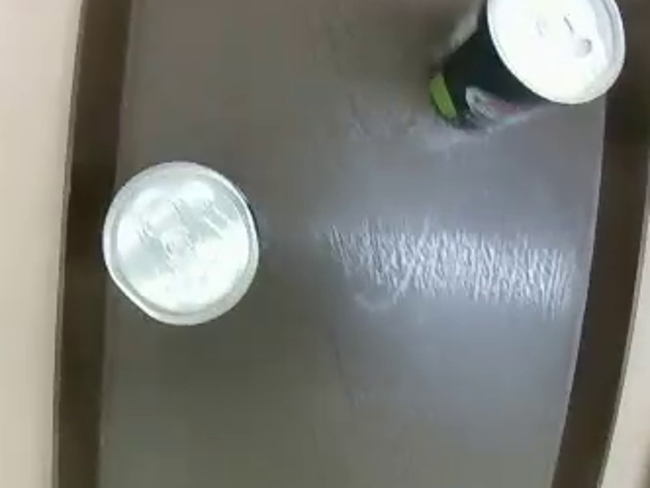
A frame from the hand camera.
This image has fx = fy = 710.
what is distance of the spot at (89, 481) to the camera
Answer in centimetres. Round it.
35 cm
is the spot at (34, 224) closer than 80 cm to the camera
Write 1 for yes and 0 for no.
1
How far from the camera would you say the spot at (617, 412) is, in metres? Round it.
0.34 m
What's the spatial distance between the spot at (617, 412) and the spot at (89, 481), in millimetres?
283 mm
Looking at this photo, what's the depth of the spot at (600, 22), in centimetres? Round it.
23 cm
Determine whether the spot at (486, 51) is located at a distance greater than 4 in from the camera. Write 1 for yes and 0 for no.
1
